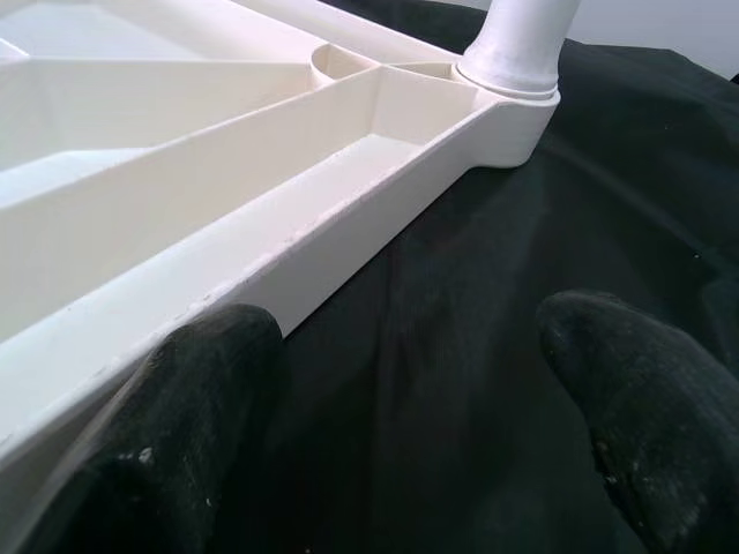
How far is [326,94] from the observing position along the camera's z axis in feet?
0.581

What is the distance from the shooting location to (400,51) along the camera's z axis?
238mm

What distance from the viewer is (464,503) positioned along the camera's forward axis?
0.347ft

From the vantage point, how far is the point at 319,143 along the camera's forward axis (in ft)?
0.625

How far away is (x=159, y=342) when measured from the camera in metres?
0.077

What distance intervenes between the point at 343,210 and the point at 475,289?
0.219ft

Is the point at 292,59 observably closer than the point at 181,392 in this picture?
No

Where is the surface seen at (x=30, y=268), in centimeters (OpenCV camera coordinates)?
(-7.8, -0.1, 10.7)

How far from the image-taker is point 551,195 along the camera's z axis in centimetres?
22.1

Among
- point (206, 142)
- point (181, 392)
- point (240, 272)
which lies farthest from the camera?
point (206, 142)

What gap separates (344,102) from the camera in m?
0.191

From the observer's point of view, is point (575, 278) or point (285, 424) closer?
point (285, 424)

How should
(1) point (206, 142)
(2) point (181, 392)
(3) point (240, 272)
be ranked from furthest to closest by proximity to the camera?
(1) point (206, 142) > (3) point (240, 272) > (2) point (181, 392)

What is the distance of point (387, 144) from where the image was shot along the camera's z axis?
0.723ft

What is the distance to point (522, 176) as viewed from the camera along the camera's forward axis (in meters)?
0.230

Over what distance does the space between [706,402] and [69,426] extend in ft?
0.288

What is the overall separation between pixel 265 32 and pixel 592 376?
0.218 metres

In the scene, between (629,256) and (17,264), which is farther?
(629,256)

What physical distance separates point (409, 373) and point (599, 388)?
59mm

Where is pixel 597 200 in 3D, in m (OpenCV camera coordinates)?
(0.110, -0.034, 0.224)

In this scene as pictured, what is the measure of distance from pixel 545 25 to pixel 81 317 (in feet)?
0.648

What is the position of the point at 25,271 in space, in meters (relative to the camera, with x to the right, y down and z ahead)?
(-0.078, 0.000, 0.106)

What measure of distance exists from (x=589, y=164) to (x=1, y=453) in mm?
260
